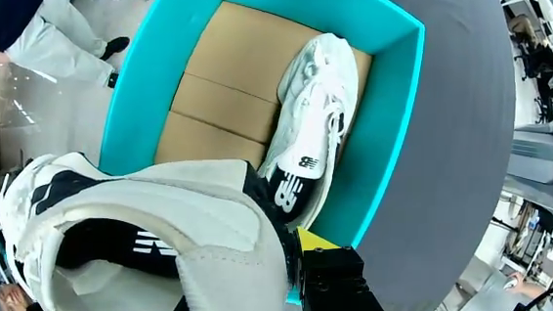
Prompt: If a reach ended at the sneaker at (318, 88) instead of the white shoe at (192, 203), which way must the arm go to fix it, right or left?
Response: left

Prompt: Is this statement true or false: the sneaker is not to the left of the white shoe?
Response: true

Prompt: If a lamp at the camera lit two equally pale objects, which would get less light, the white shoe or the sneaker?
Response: the sneaker

